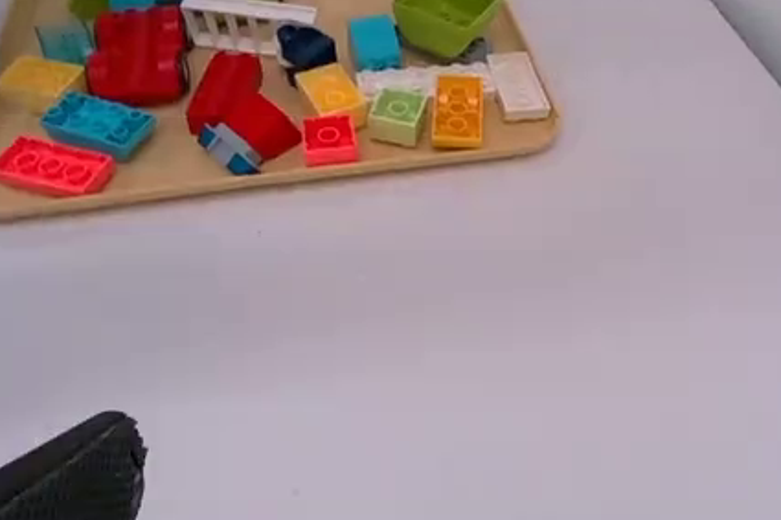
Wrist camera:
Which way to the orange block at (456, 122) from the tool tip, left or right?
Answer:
Left.
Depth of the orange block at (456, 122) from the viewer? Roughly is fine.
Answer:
474 millimetres.
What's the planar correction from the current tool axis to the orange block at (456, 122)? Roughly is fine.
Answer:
Left 22 millimetres / down 97 millimetres.
